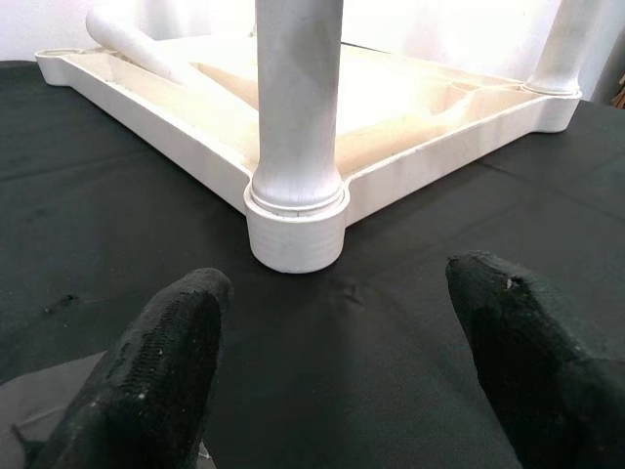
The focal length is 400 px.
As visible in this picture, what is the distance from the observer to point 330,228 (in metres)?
0.209

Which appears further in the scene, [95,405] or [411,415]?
[411,415]

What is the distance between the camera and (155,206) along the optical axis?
0.275 meters

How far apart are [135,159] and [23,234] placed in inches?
4.33

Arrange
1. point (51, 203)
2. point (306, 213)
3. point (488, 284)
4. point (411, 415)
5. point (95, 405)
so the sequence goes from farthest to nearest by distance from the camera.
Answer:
point (51, 203) → point (306, 213) → point (411, 415) → point (488, 284) → point (95, 405)

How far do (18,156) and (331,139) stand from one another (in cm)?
29.5

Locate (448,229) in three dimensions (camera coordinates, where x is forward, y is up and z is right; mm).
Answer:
(276, 4, 93)

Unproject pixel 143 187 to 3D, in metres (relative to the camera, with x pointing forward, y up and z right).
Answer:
(0.296, 0.035, -0.129)

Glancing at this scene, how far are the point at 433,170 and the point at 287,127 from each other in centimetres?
16.2

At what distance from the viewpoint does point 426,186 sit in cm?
32.2

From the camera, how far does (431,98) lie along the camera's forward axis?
0.442 m

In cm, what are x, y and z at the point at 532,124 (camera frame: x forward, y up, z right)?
(42.5, 11.8, 23.4)

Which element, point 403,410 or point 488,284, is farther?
point 403,410

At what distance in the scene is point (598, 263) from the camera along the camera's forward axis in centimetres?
25.7

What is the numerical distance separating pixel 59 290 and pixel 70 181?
0.424 ft

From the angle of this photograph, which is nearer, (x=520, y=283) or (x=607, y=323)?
(x=520, y=283)

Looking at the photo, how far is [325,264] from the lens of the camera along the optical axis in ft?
0.736

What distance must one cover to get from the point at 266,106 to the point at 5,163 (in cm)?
27.2

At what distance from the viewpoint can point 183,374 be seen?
2.70 inches

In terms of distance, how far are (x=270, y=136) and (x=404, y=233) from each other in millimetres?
123

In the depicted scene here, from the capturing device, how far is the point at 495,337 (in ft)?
0.250

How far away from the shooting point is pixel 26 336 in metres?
0.184

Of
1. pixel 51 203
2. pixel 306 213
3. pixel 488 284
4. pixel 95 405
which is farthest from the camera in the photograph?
pixel 51 203
